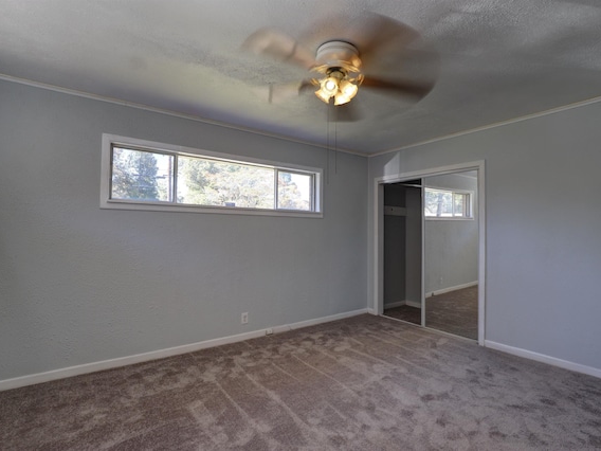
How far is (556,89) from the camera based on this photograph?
246cm

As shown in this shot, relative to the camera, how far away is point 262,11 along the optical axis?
1.69 metres

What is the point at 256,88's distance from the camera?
2624mm

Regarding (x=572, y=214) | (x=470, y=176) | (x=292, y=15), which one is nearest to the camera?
(x=292, y=15)

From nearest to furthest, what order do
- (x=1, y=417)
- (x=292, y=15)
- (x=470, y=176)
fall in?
1. (x=292, y=15)
2. (x=1, y=417)
3. (x=470, y=176)

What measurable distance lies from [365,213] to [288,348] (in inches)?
96.7

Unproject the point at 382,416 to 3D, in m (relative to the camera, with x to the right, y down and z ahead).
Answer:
(0.58, 1.35, 2.11)

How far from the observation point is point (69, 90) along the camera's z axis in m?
2.77

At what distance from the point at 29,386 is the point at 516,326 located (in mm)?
4555

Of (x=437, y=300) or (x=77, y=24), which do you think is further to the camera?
(x=437, y=300)

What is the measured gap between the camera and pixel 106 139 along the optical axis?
2.92m

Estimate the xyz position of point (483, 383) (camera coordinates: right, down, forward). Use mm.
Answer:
(1567, 1356, 2523)

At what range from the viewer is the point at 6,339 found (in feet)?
8.42

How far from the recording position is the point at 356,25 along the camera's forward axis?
177cm

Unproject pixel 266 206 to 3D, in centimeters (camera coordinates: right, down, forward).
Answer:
(-43, -24, 390)

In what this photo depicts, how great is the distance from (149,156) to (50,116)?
2.63 feet

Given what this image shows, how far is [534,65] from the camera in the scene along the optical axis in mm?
2108

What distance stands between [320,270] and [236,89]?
260 cm

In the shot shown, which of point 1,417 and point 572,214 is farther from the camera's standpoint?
point 572,214

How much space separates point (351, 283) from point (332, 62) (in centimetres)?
340

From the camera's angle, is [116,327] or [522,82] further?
[116,327]

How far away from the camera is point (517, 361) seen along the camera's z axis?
9.64 feet

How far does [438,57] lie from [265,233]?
8.48 feet
